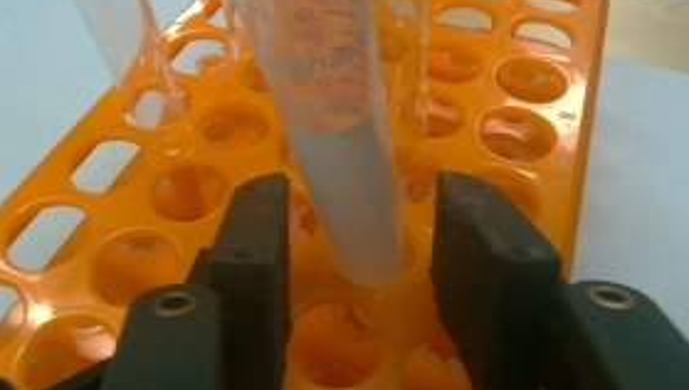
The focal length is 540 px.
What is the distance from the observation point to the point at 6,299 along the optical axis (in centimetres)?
15.7

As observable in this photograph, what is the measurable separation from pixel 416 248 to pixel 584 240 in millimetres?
87

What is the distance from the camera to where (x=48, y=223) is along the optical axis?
6.91 inches

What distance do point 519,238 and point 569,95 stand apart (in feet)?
0.277

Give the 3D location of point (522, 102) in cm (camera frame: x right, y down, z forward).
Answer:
(4.7, -2.4, 14.4)

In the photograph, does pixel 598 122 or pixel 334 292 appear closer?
pixel 334 292

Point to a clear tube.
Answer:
[324,114]

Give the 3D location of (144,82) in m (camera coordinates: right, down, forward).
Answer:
(-0.047, -0.026, 0.126)

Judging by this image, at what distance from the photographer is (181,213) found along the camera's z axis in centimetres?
12.5

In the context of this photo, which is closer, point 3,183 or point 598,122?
point 3,183

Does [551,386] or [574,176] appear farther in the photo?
[574,176]

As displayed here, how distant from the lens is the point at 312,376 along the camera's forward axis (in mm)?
103

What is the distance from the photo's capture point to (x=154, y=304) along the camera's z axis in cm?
6.7

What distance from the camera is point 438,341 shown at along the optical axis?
0.343 ft

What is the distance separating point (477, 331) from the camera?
79 millimetres

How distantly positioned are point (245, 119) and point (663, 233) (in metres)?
0.141

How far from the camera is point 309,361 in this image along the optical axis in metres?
0.105

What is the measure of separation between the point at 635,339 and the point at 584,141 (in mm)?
84
